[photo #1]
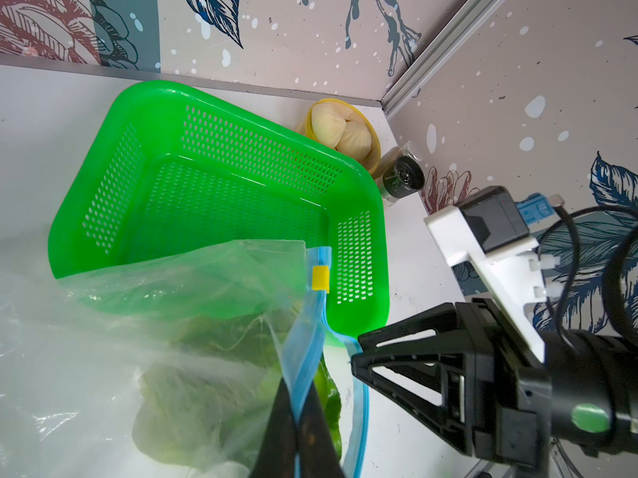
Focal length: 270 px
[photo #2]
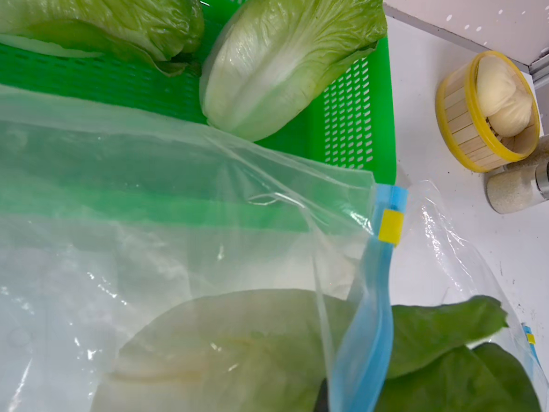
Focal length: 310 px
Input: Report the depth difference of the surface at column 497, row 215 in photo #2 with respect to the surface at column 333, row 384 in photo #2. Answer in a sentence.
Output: Taking the surface at column 333, row 384 in photo #2 as the reference, the surface at column 497, row 215 in photo #2 is farther away by 36.6 cm.
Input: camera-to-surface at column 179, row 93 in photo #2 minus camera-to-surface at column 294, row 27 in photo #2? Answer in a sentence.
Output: Taking the surface at column 294, row 27 in photo #2 as the reference, the surface at column 179, row 93 in photo #2 is farther away by 7.7 cm.
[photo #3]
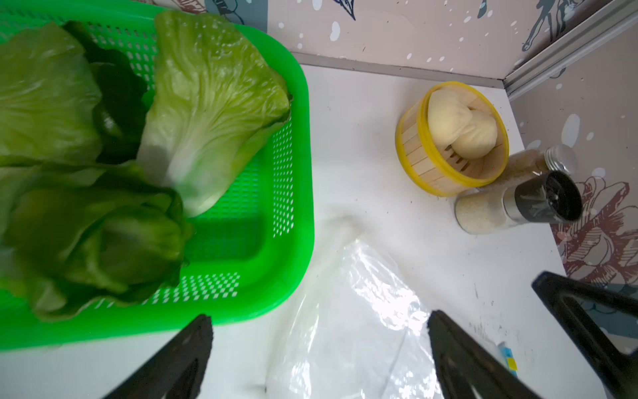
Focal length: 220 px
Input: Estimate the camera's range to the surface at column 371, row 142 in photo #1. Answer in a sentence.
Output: Along the camera's viewing axis, the surface at column 371, row 142 in photo #1 is 54.1 cm out.
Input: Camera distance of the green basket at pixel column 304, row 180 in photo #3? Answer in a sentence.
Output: Along the camera's viewing axis, the green basket at pixel column 304, row 180 in photo #3 is 21.5 cm out.
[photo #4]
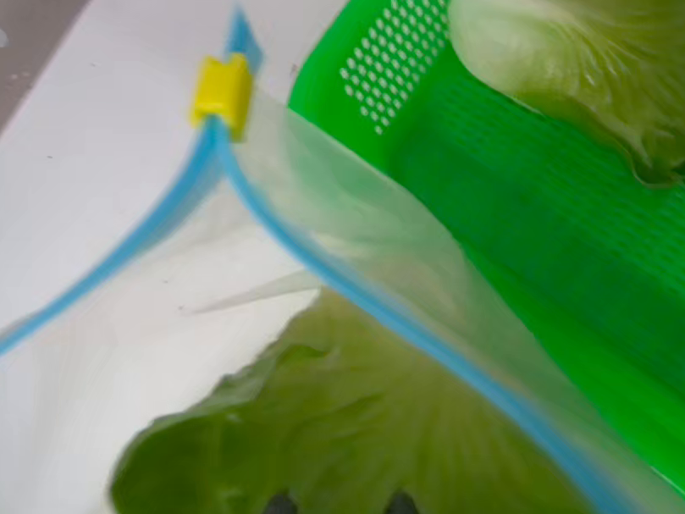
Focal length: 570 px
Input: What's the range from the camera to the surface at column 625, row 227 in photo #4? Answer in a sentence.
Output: The estimated depth of the surface at column 625, row 227 in photo #4 from the camera is 35.3 cm.
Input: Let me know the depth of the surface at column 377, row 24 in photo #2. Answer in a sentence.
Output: From where the picture was taken, the surface at column 377, row 24 in photo #2 is about 25.8 cm away.
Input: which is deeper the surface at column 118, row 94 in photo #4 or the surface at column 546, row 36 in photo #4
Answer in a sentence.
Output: Given the surface at column 118, row 94 in photo #4 and the surface at column 546, row 36 in photo #4, the farther one from the lens is the surface at column 118, row 94 in photo #4.
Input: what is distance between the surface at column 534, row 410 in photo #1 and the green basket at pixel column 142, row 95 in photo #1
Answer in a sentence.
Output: The surface at column 534, row 410 in photo #1 and the green basket at pixel column 142, row 95 in photo #1 sit about 41.6 cm from each other.
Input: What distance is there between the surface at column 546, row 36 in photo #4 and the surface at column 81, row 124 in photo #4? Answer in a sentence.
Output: distance from the surface at column 546, row 36 in photo #4 to the surface at column 81, row 124 in photo #4 is roughly 39.5 cm
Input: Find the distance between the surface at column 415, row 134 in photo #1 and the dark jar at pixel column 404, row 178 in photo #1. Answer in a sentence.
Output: The surface at column 415, row 134 in photo #1 and the dark jar at pixel column 404, row 178 in photo #1 sit about 35.2 cm from each other.
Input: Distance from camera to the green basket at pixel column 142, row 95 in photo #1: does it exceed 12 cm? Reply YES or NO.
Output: YES.
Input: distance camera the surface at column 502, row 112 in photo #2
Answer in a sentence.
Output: The surface at column 502, row 112 in photo #2 sits 42.4 cm from the camera.
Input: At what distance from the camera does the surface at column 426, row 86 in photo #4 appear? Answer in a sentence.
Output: Looking through the camera, the surface at column 426, row 86 in photo #4 is about 39.7 cm away.
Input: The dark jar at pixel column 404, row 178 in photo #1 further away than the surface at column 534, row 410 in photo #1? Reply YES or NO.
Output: YES.
